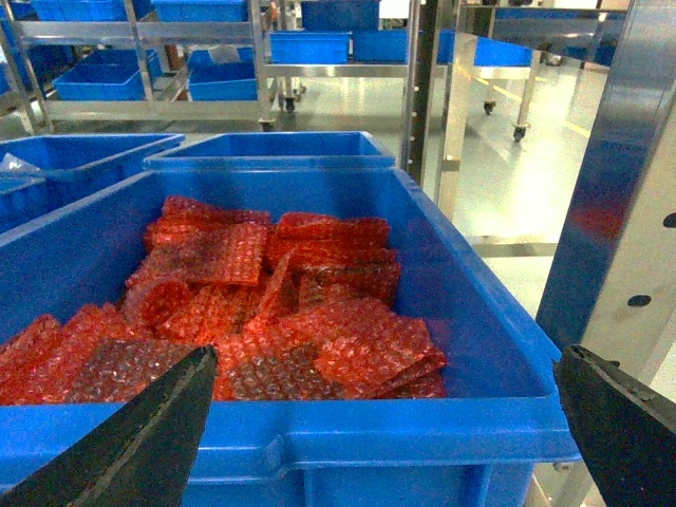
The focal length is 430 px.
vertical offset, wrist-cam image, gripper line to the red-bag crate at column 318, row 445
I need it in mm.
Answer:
Down: 52 millimeters.
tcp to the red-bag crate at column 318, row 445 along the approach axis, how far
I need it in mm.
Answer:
14 millimeters.
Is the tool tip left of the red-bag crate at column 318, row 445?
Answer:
No.
